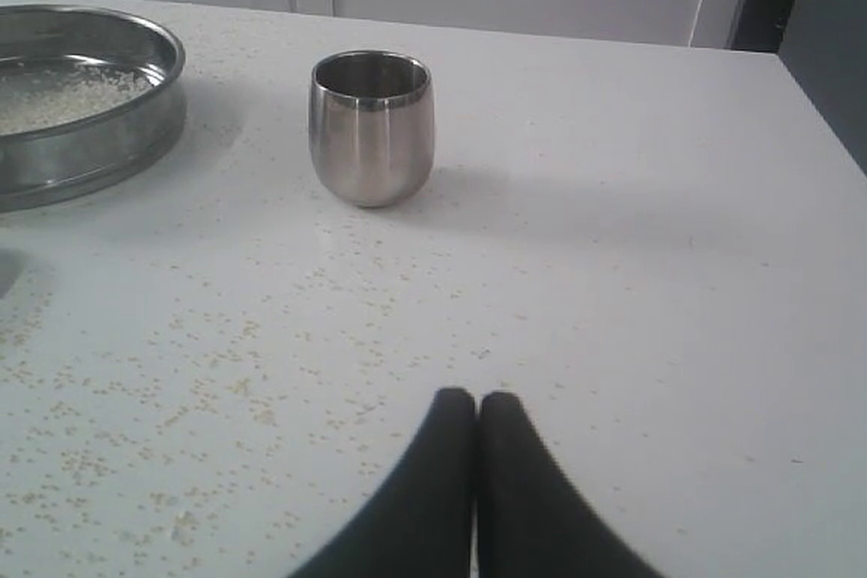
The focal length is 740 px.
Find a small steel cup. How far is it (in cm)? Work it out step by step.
Pixel: (391, 83)
Opposite edges: (371, 51), (371, 207)
Apparent span = 207 − 51 = 156 px
Actual span ≈ 9.8 cm
Distance = focal length × actual span ÷ apparent span = 740 × 9.8 ÷ 156 = 46.5 cm
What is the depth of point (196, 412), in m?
0.323
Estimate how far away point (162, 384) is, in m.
0.335
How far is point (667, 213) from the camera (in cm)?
47.5
